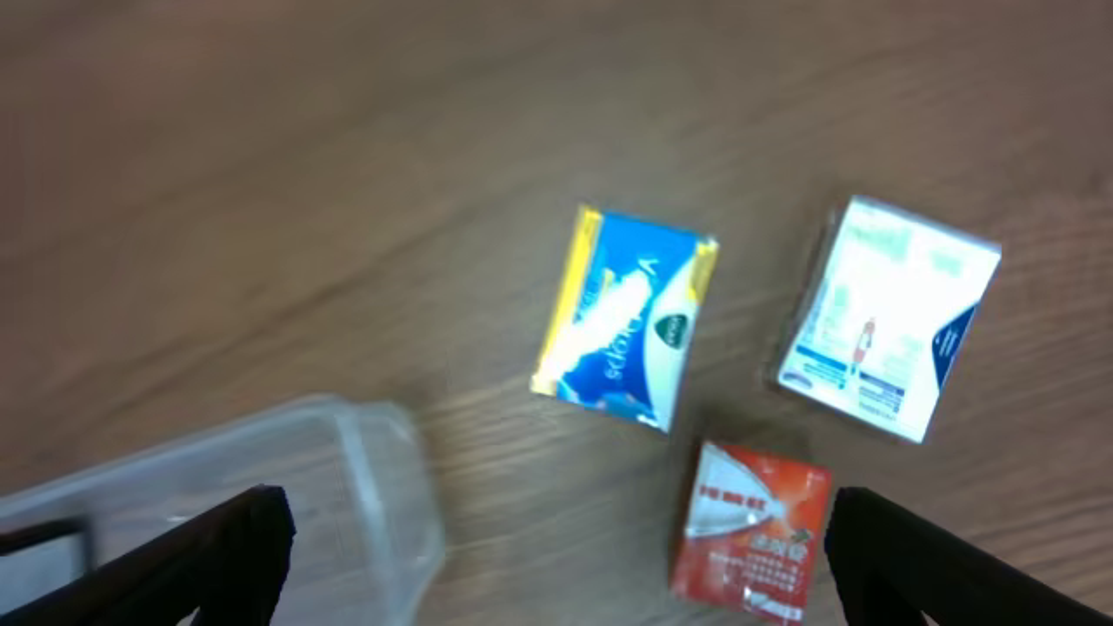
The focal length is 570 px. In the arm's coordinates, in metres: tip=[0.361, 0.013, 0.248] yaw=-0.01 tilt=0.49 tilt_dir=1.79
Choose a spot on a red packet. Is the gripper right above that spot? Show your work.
Red packet: pixel (759, 492)
Going straight down, the gripper lands at: (600, 391)
Gap right in the picture ≈ 0.087 m
Gap up in the picture ≈ -0.053 m
Picture right, in the arm's axes = (cos(yaw), sin(yaw)) = (cos(-0.01), sin(-0.01)) = (1.000, -0.010)
Picture up, in the arm's axes = (-sin(yaw), cos(yaw)) = (0.010, 1.000)
Move = gap right × picture right + gap up × picture up = 0.087 × (1.000, -0.010) + (-0.053) × (0.010, 1.000) = (0.086, -0.054) m
New position = tip + move = (0.361, 0.013) + (0.086, -0.054) = (0.447, -0.041) m
Length of the move = √(0.086² + (-0.054)²) = 0.102 m
Lined up (within 0.02 m)? 0.102 ≥ 0.02, so no
